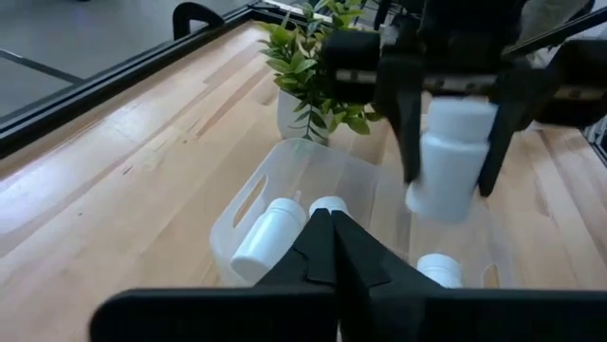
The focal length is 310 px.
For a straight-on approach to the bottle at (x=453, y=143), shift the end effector 7.3 cm to the right and 1.2 cm up.
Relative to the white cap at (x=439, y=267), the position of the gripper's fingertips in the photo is higher.
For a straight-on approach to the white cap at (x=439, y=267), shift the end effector 9.8 cm to the right and 10.1 cm down.
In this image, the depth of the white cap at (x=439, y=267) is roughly 24.8 cm.
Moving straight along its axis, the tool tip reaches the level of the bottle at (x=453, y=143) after 7.2 cm.
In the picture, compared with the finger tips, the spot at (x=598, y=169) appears higher.
